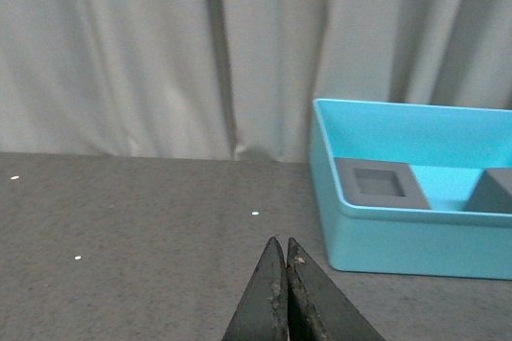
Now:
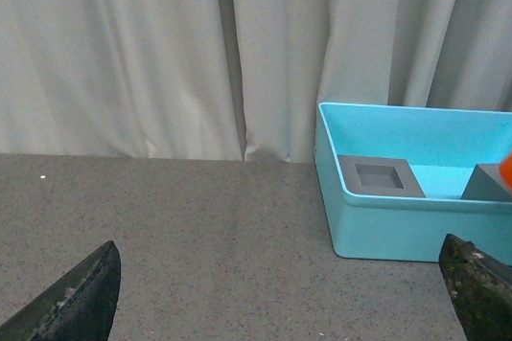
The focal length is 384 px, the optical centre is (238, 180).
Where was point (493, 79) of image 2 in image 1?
[501, 76]
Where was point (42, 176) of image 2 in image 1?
[14, 177]
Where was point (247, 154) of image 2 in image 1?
[237, 153]
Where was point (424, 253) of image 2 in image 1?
[427, 266]
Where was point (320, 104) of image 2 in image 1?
[315, 101]
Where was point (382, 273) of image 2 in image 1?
[380, 288]
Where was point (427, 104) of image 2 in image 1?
[430, 101]
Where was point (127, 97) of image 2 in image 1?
[106, 91]
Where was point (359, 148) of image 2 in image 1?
[356, 148]
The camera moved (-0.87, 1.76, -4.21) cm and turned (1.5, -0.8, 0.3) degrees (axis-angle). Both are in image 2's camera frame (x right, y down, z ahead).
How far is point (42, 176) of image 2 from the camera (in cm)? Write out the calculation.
In image 1: (14, 177)
Lens distortion: small
Without the rotation = (14, 177) rotated by (-1.5, 0.8, -0.3) degrees = (21, 188)
Disparity in x = 21 - 42 = -21 px
Pixels from centre = 21 - 238 = -217 px
Depth = (focal length × move right - pixels from centre × move ahead) / disparity = (384 × (-0.87) - (-217) × (-4.21)) / (-21) = (-334.08 - 913.57) / (-21) = -1247.65 / (-21) = 59.4 cm
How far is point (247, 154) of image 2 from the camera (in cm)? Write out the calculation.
In image 1: (237, 153)
Lens distortion: small
Without the rotation = (237, 153) rotated by (-1.5, 0.8, -0.3) degrees = (242, 163)
Disparity in y = 163 - 154 = 9 px, too small to triangulate
Depth by eye ≈ 63.5 cm
